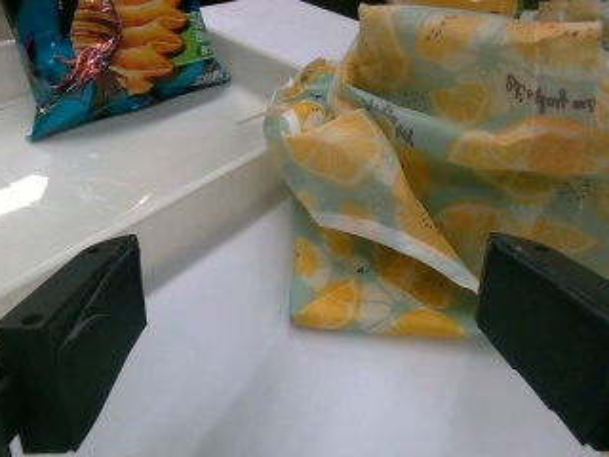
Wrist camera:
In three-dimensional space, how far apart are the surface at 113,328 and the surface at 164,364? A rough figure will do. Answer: 4 inches.
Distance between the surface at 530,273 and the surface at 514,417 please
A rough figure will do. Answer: 5 inches.
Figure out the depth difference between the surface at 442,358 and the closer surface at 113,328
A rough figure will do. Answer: 4 inches.
